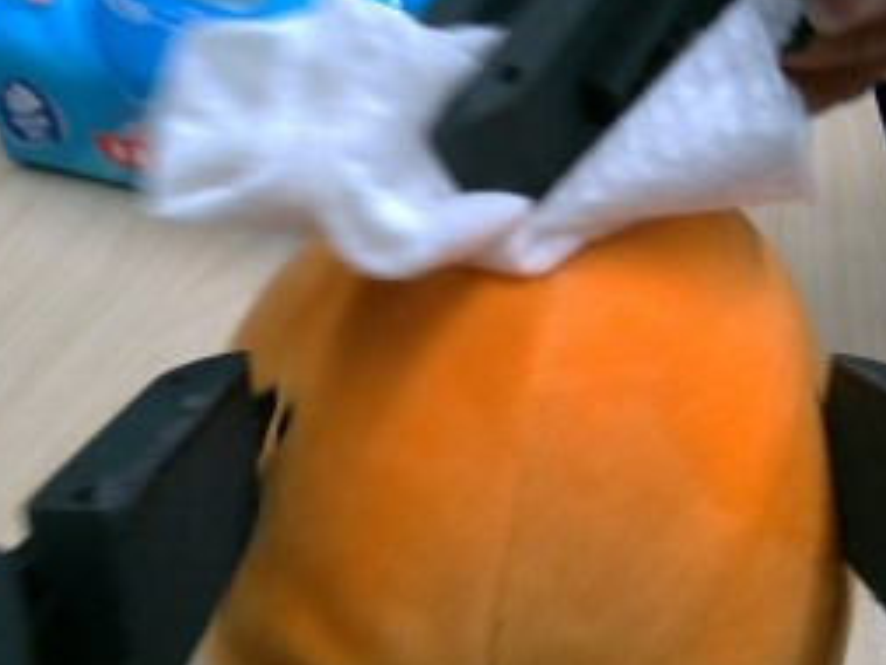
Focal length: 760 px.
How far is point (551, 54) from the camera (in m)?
0.09
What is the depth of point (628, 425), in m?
0.09
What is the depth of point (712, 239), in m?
0.09
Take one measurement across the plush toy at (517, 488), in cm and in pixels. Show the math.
Real size ≈ 6.5 cm
Edge pixels: (264, 488), (828, 488)
Size in pixels = 828 − 264 = 564 px
